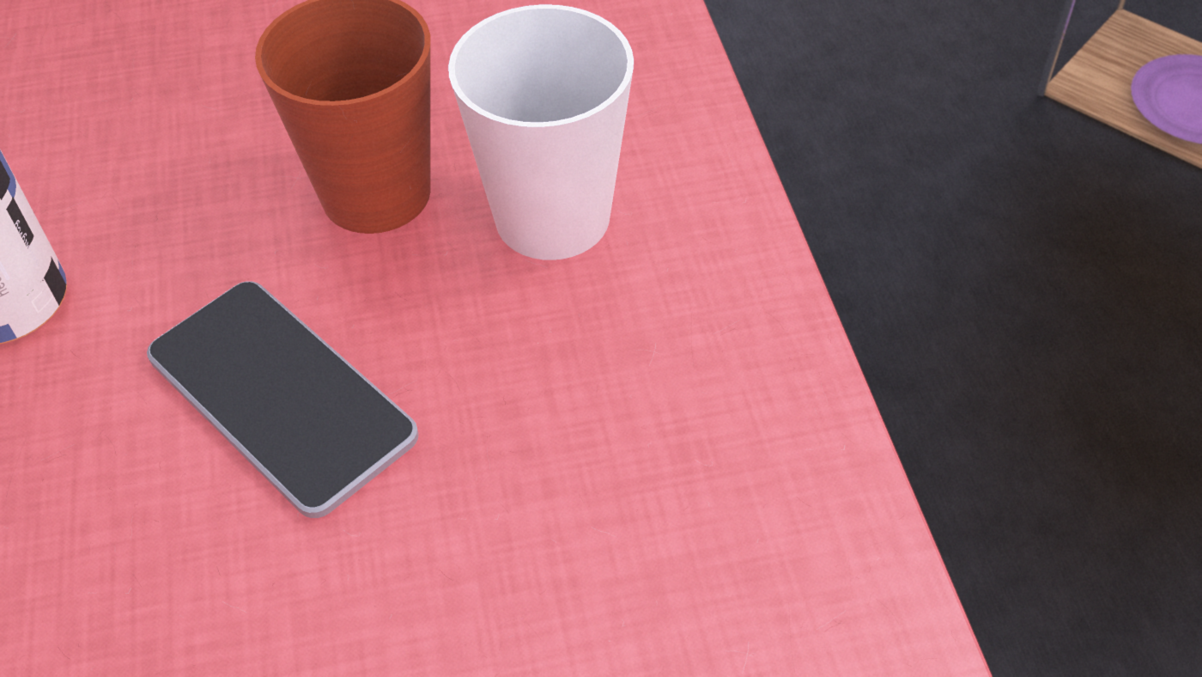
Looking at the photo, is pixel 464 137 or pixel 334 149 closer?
pixel 334 149

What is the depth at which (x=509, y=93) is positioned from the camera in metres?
0.70

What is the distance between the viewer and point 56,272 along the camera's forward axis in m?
0.69

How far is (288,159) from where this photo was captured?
761mm

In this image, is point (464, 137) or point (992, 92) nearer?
point (464, 137)

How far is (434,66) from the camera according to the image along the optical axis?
2.652ft

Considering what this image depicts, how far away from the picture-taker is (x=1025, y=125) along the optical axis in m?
2.11

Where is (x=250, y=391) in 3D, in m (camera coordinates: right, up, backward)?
(-0.173, -0.026, -0.648)

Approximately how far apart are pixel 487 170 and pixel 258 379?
0.15 metres

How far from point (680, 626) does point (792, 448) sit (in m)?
0.11

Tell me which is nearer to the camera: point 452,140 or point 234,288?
point 234,288

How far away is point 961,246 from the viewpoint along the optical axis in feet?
6.42

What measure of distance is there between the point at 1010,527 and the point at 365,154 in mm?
1230

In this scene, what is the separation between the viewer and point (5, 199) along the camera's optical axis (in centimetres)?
63.0

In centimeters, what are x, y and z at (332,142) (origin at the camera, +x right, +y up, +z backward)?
(-13.4, 9.8, -65.6)

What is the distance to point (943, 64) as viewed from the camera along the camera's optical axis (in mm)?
2209

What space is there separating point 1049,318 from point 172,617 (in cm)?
153.9
